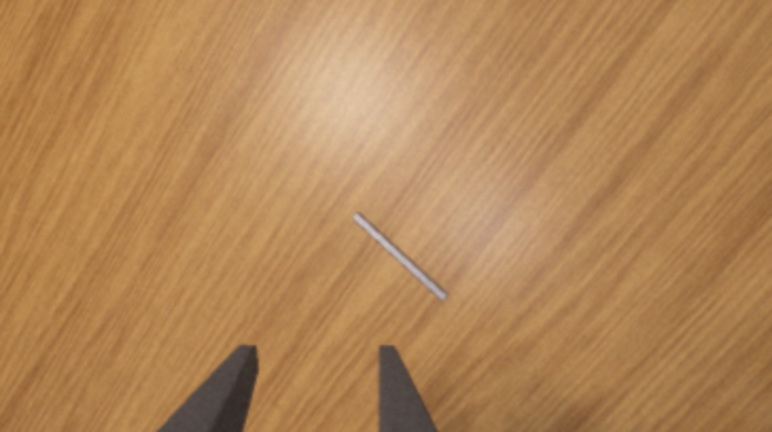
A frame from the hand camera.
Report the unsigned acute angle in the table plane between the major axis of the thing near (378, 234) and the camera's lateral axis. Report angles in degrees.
41
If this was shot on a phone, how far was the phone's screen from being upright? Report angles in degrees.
76
